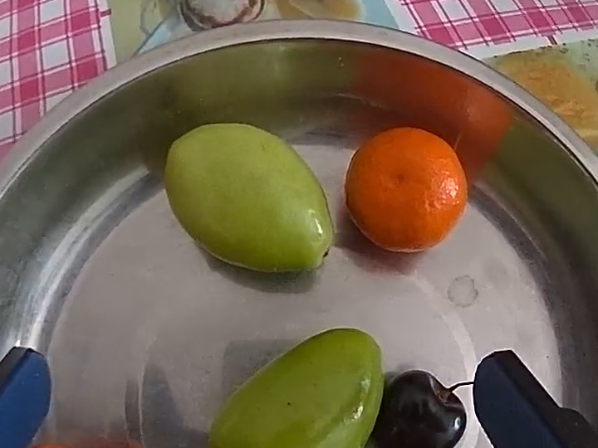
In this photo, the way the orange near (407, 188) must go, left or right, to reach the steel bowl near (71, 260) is left.
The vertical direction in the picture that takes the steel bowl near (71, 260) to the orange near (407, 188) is up.
